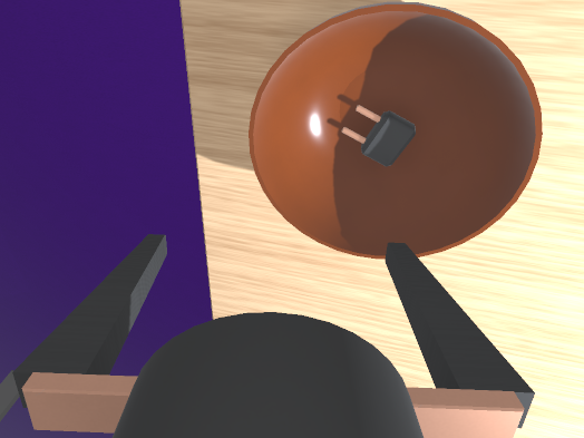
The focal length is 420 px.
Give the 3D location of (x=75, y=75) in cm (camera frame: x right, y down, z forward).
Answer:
(-59.5, -39.4, 112.8)

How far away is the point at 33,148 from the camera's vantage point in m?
1.321

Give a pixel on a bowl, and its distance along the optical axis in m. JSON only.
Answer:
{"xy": [424, 87], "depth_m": 0.285}

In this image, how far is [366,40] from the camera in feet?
0.868

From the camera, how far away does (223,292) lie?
463 millimetres

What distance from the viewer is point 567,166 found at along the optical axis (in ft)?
0.990

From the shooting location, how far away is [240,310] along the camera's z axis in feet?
1.558

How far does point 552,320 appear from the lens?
38.8cm

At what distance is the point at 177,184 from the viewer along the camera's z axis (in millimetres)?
1285

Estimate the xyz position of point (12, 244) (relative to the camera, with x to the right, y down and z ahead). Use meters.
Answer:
(-1.124, 0.103, 1.654)

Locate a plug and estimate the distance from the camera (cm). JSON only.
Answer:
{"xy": [383, 136], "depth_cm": 29.4}

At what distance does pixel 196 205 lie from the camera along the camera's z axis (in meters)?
1.321

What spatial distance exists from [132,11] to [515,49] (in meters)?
0.978

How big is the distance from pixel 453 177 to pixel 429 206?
0.082 feet
